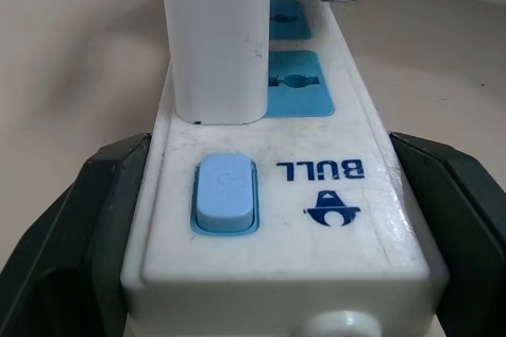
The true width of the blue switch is 11 mm.
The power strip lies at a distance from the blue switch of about 19 mm.
